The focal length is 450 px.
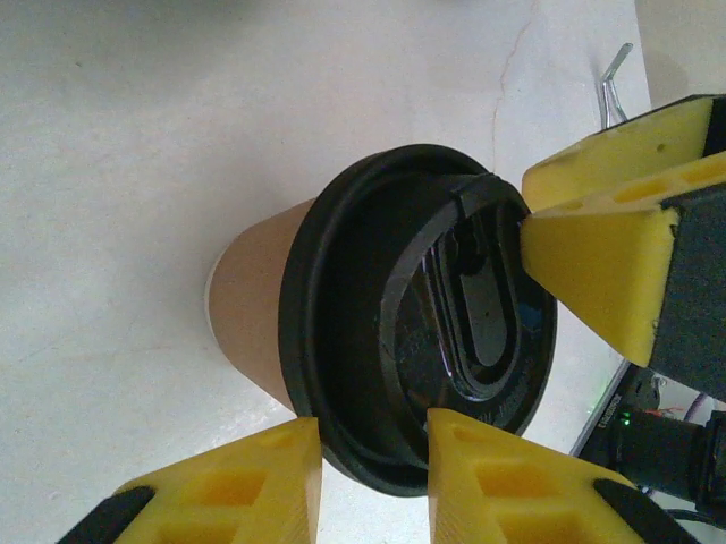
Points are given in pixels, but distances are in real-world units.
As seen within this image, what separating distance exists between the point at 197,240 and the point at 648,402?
1.572 feet

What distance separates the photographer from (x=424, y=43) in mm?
244

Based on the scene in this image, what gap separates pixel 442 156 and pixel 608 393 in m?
0.384

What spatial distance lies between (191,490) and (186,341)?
4.22 inches

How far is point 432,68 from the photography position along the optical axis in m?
0.248

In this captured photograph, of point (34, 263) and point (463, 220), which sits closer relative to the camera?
point (463, 220)

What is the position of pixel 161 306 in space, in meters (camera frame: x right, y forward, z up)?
(-0.072, 0.158, -0.013)

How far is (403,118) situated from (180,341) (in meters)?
0.155

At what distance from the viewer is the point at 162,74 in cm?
15.7

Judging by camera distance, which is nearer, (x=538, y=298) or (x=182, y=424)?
(x=538, y=298)

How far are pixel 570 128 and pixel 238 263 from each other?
0.314 m

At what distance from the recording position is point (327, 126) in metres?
0.203

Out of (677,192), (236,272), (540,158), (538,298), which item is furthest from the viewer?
(540,158)

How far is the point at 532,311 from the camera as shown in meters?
0.120

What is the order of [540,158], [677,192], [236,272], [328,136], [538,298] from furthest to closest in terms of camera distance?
[540,158] → [328,136] → [236,272] → [538,298] → [677,192]

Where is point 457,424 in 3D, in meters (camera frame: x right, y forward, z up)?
(0.018, 0.084, -0.029)

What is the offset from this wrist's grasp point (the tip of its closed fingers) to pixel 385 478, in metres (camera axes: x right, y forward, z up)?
(0.003, 0.005, -0.011)

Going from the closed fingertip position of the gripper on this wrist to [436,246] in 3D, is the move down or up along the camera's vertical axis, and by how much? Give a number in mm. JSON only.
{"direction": "up", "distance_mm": 40}

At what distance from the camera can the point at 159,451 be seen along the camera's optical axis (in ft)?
0.517

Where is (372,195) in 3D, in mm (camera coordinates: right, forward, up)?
(2, 103, 17)

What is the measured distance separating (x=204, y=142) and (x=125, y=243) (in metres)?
0.047

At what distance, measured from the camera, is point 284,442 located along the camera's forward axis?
7.8 cm

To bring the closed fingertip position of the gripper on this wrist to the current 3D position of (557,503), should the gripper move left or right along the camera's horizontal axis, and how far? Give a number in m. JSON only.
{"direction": "right", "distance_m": 0.024}

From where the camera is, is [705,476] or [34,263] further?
[705,476]

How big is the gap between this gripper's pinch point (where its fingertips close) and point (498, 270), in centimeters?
4.9

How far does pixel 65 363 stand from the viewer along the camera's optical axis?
13.9 cm

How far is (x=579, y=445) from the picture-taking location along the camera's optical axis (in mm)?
368
